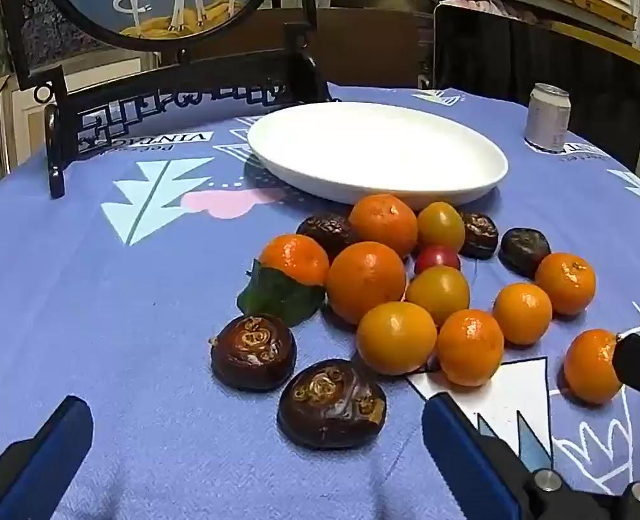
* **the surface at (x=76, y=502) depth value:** 4.8 in
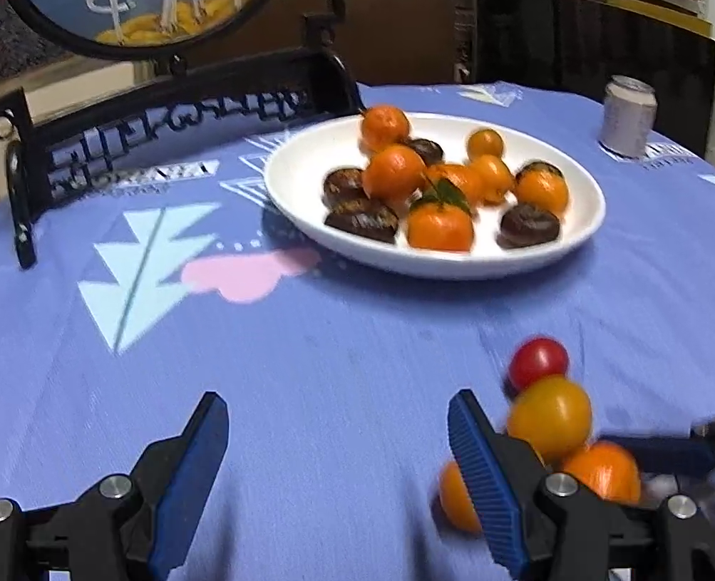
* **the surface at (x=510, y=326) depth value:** 9.1 in
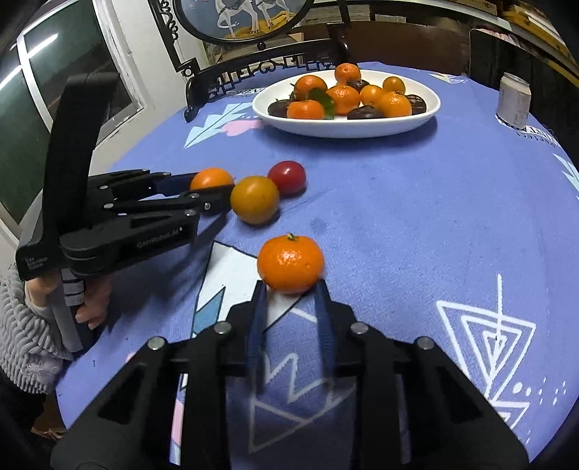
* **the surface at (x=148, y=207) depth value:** 4.6 in
